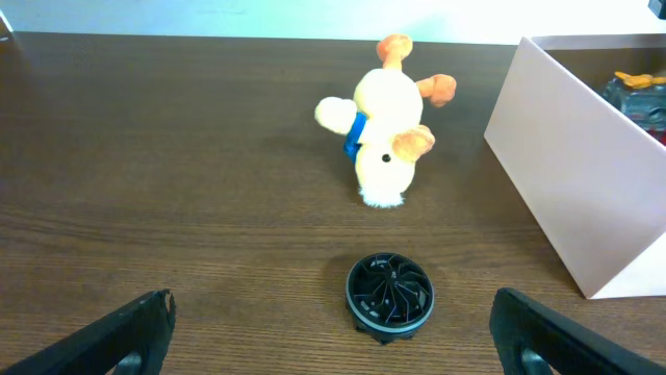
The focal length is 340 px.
- closer one (the point at (415, 49), the point at (495, 354)): point at (495, 354)
- dist the point at (455, 327) to the point at (368, 319) (centimetres): 5.9
- the point at (420, 321) distance from viewpoint (centimetres): 18.7
- nearer of the point at (388, 264) and the point at (121, 341): point at (121, 341)
- depth reading for the point at (368, 319) (centimetres): 18.8
- depth of the point at (455, 327) (centimetres): 20.6
